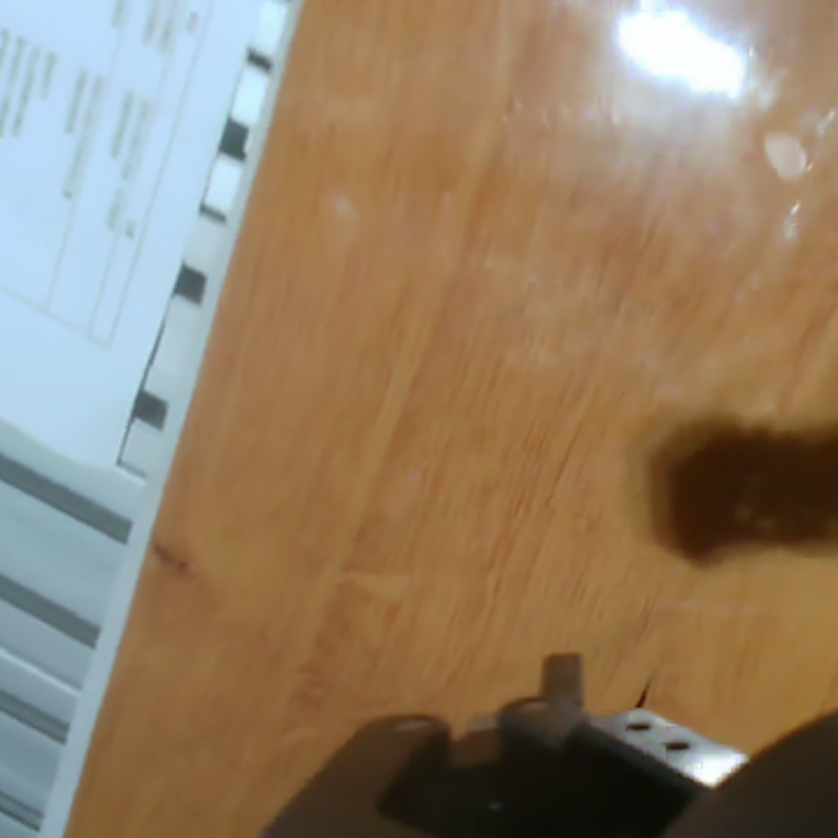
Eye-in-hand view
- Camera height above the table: 11.3 in
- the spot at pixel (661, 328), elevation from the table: 0.0 in
